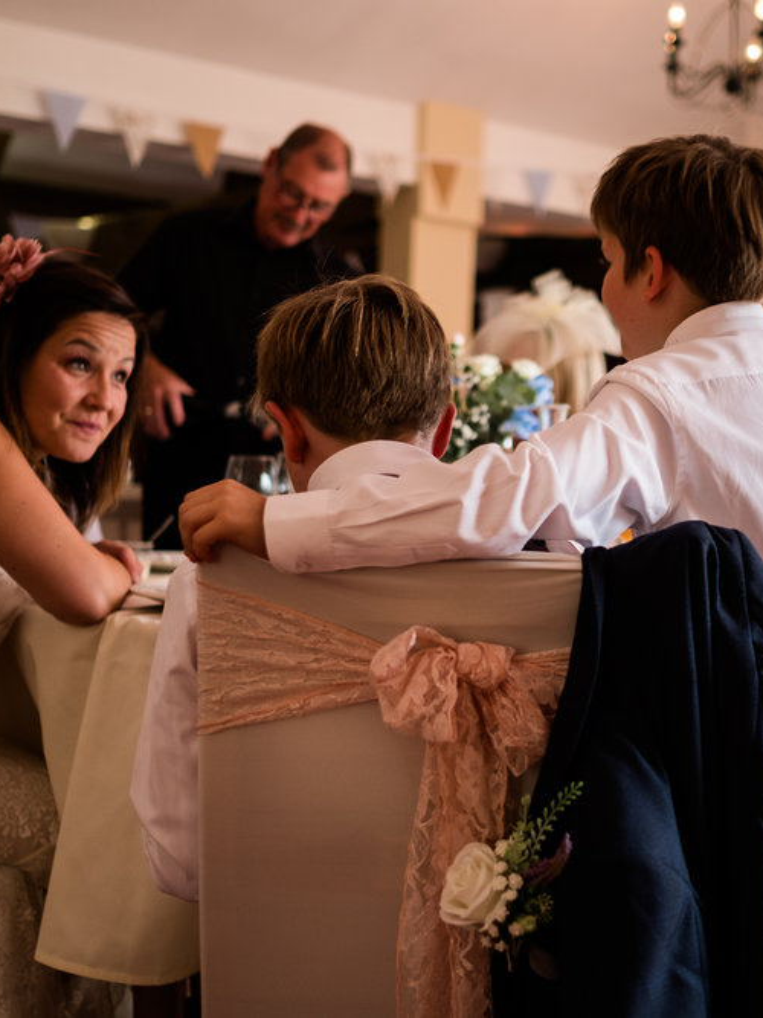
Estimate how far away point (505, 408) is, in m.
2.23
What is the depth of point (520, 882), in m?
1.02
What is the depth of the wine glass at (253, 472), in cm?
202.5
